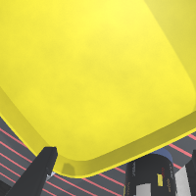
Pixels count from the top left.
### What's the as-the-crow-flies distance from the tray at pixel (98, 38) to pixel (145, 25)?
A) 6.4 cm B) 9.1 cm C) 4.6 cm
C

### If I'm looking through this camera, how far away is pixel (160, 104)?
A) 96.3 cm B) 11.4 cm C) 47.3 cm D) 23.3 cm
D

### The tray at pixel (98, 38) is less than 30 cm from camera, true?
A) No B) Yes
B

